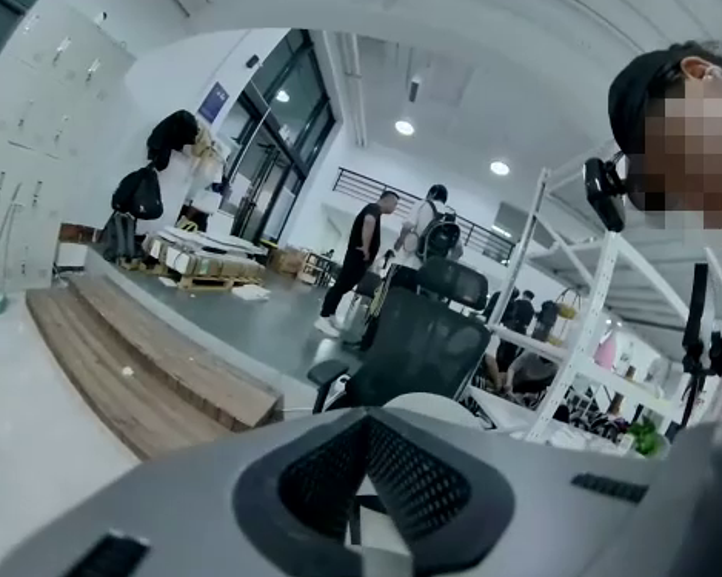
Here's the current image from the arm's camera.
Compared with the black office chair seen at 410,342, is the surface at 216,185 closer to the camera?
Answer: Nope.
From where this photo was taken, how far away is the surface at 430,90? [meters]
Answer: Depth: 3.925 meters.
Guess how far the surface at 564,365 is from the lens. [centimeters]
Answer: Its depth is about 52.5 centimeters.
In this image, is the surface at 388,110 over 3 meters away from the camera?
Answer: Yep.
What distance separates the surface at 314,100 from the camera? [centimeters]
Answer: 449.7 centimeters or so.
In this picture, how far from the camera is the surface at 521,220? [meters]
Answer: 5.938 meters.
